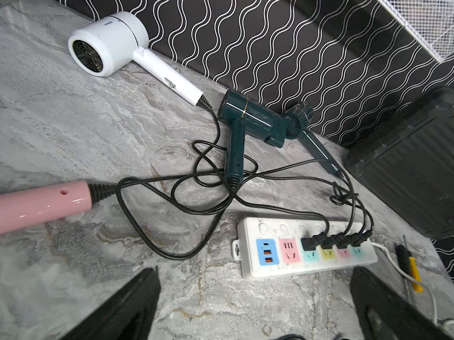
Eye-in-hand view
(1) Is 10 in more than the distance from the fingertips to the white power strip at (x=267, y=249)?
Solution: yes
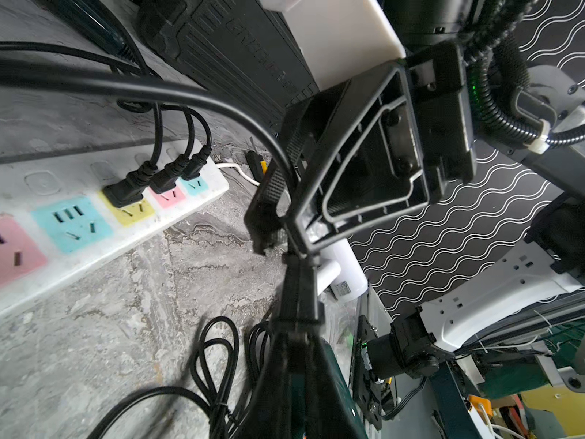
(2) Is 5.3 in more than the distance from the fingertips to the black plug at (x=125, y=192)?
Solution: no
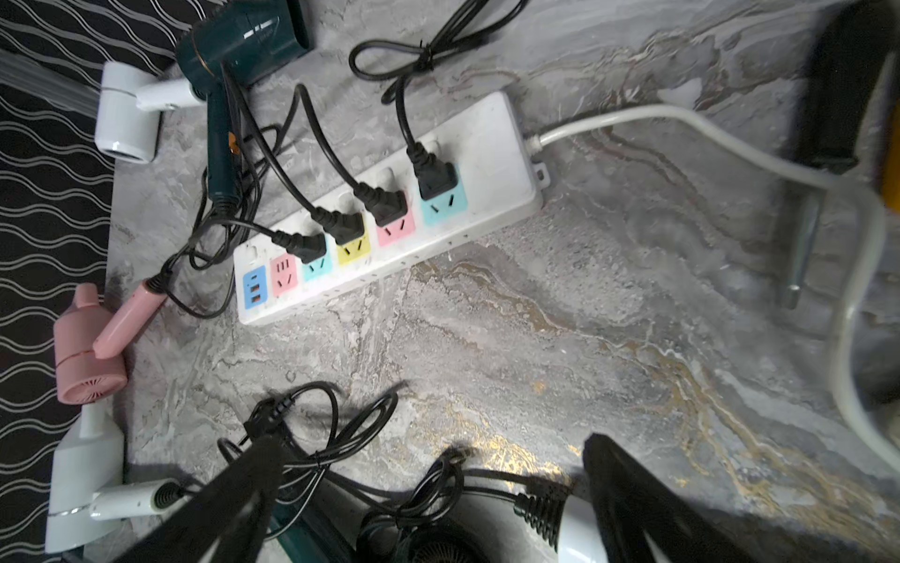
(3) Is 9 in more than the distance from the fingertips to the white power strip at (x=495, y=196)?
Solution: yes
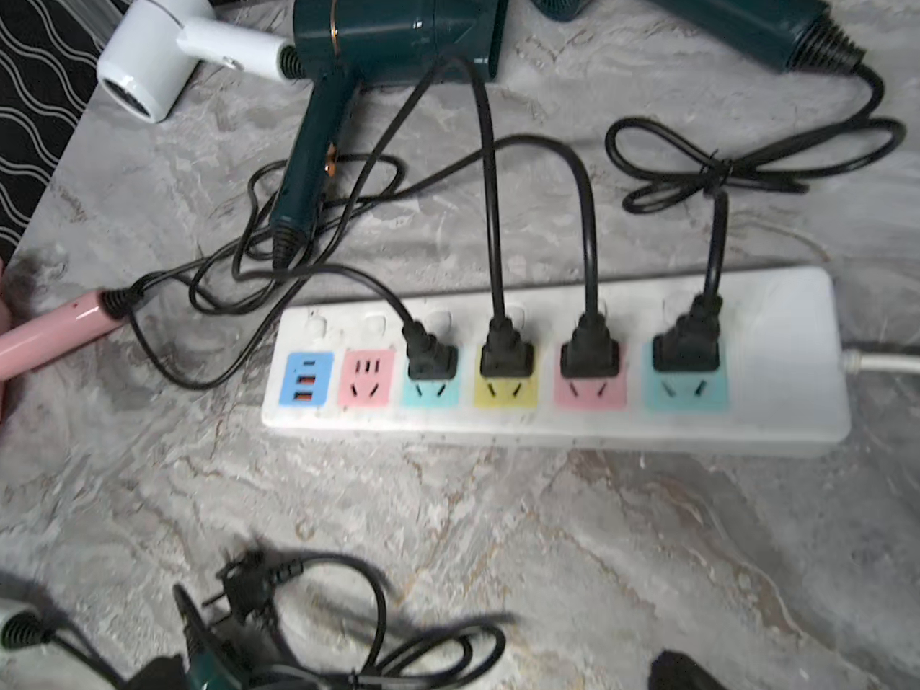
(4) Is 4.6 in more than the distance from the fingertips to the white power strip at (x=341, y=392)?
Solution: no
